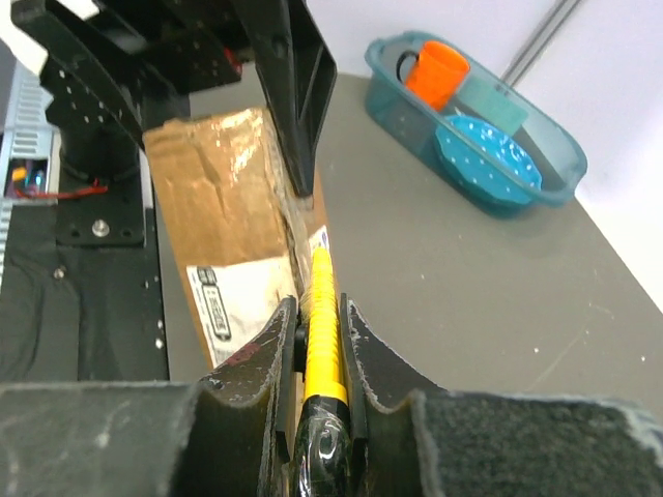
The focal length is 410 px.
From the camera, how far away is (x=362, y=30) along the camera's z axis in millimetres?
692

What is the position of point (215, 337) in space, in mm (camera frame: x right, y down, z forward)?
(-66, 48, 231)

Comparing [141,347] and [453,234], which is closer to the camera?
[141,347]

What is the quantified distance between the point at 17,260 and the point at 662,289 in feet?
2.780

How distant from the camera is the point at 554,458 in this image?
1.20 inches

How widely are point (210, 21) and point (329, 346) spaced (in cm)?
17.1

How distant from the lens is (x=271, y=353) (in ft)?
0.305

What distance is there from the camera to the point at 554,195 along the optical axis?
0.536 metres

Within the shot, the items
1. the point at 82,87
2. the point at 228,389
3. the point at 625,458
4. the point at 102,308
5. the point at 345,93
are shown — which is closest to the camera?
the point at 625,458

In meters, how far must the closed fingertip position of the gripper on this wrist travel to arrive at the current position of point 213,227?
0.085

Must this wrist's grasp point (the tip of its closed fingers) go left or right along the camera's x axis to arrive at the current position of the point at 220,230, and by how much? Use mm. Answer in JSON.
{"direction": "left", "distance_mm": 52}

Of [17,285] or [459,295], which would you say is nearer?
[17,285]

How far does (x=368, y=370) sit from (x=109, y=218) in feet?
1.176

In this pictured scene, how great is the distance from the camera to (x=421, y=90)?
679 millimetres

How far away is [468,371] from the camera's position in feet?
1.400

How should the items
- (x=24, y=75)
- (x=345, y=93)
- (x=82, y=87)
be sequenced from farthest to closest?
(x=345, y=93) → (x=24, y=75) → (x=82, y=87)

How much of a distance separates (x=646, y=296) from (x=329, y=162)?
0.544 m

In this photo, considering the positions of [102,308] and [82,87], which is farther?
[102,308]

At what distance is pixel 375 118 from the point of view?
639mm

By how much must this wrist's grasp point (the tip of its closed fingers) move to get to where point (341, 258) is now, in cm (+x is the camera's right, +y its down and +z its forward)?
(1.5, -1.3, 30.5)

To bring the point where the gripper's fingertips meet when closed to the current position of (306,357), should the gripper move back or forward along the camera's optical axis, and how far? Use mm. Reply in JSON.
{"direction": "back", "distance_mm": 38}

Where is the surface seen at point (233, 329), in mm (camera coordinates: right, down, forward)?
(-54, 43, 225)

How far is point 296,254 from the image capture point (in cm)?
21.5

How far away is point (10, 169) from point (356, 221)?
1.157 ft

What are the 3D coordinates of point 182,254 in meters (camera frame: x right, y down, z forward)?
(-0.080, 0.001, 0.218)

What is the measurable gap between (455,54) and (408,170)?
251mm

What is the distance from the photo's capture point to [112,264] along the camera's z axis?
35.1 centimetres
